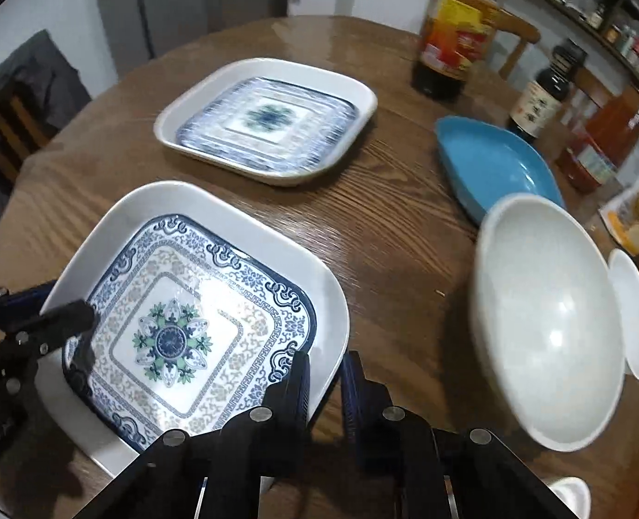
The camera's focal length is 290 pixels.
| depth at pixel (202, 62) | 266 millimetres |
| pixel (79, 267) z distance from camera | 114 millimetres |
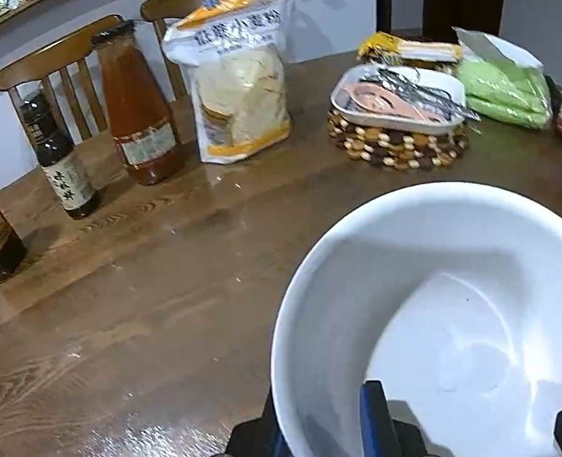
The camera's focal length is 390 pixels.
| depth at pixel (468, 257) | 129 millimetres |
| pixel (278, 184) z distance from camera | 389 millimetres |
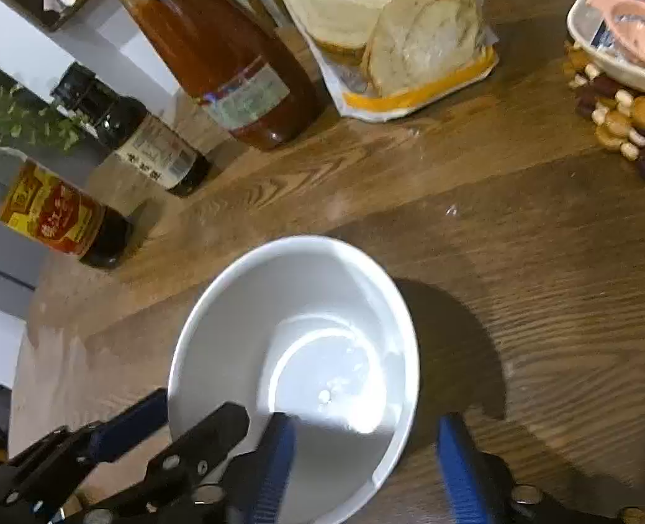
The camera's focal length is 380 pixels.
| depth at pixel (311, 138) | 267 millimetres |
| pixel (410, 364) z distance from camera | 109 millimetres |
